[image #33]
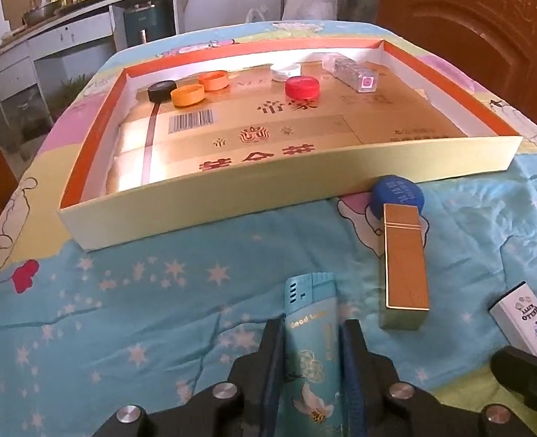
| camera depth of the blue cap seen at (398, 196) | 15.8 centimetres. |
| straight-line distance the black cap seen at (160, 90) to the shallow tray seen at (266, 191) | 19.2 centimetres. |
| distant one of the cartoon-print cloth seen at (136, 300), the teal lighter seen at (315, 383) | The cartoon-print cloth. |
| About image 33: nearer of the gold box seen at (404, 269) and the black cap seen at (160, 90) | The gold box. |
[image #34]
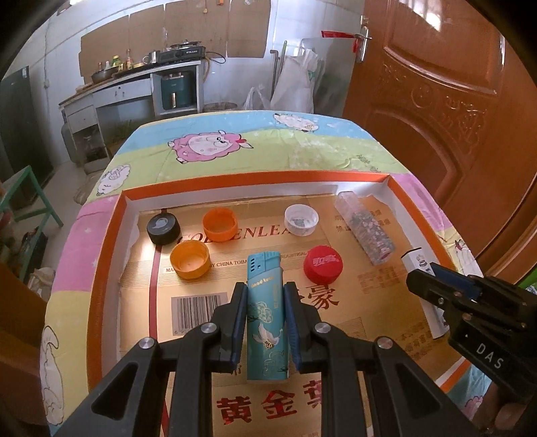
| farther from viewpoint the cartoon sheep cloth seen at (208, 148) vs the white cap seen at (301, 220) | The cartoon sheep cloth. |
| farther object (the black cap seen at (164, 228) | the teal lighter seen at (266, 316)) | The black cap. |
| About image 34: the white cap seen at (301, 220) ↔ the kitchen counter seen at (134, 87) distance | 152.5 centimetres. |
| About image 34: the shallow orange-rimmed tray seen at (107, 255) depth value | 12.4 centimetres. |
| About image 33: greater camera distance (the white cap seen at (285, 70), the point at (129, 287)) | The white cap seen at (285, 70). |
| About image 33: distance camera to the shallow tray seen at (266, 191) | 16.3 centimetres. |
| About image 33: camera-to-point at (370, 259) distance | 14.7 centimetres. |
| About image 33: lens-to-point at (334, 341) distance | 11.1 centimetres. |
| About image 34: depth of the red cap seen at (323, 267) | 14.5 centimetres. |
